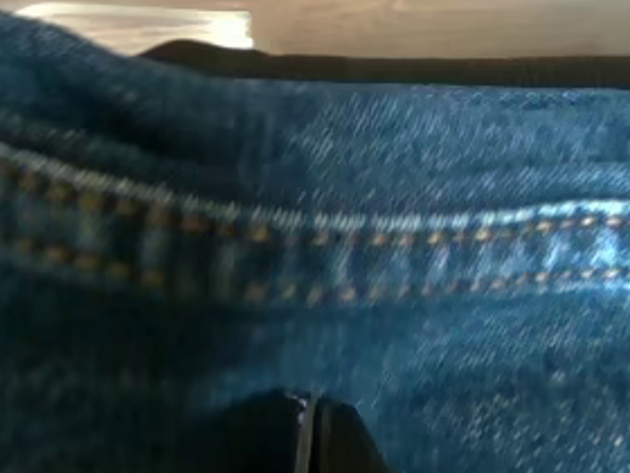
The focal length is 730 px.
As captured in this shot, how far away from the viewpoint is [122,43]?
0.635ft

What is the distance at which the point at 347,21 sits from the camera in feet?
0.666

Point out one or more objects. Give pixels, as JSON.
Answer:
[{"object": "jeans", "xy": [601, 377]}]

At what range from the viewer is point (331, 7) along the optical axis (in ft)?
0.660

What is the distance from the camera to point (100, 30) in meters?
0.192

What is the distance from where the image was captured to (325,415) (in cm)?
8.7

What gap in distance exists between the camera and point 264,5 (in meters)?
0.198
